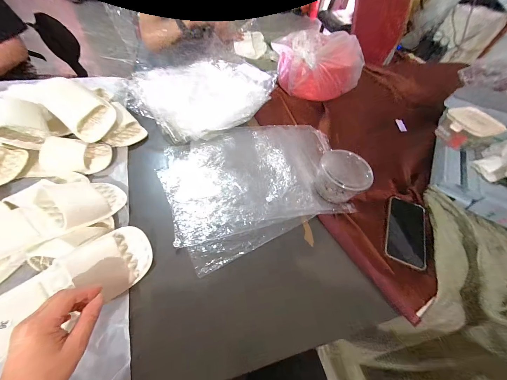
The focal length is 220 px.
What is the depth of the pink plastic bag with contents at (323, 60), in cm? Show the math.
Endpoints: (277, 64), (364, 64)
Actual span ≈ 32.3 cm
Span in pixels = 364 - 277 = 87 px
Distance from the camera = focal length * actual span / span in pixels = 220 * 32.3 / 87 = 81.7 cm
